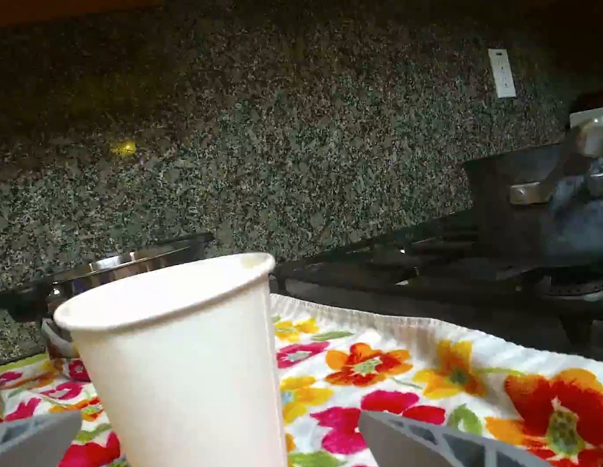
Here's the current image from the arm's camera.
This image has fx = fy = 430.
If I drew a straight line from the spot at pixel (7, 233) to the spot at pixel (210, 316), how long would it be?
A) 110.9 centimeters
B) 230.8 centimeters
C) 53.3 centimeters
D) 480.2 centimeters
C
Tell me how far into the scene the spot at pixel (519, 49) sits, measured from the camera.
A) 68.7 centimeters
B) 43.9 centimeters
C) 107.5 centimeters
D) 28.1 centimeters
C
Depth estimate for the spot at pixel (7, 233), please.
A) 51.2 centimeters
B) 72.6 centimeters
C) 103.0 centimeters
A
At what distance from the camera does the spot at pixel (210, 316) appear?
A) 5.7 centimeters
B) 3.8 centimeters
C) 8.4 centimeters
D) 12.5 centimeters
D
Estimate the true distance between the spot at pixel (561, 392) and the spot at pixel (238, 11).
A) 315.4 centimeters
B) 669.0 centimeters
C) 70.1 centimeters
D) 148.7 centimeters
C
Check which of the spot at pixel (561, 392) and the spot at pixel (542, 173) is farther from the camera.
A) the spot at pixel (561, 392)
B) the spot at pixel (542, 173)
B
